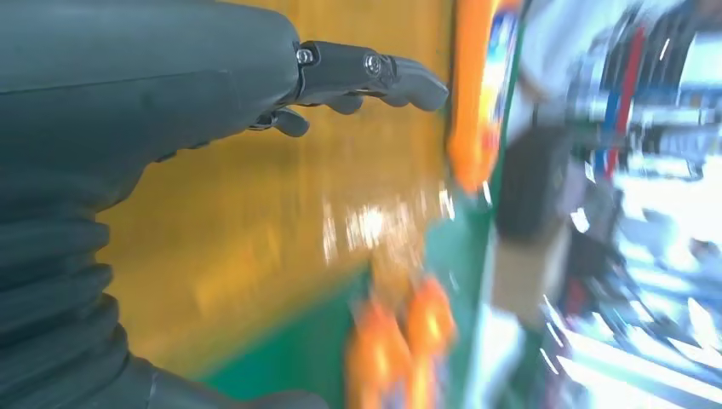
Check whether the distance from the camera to the spot at (278, 140) exceeds 13 centimetres. Yep
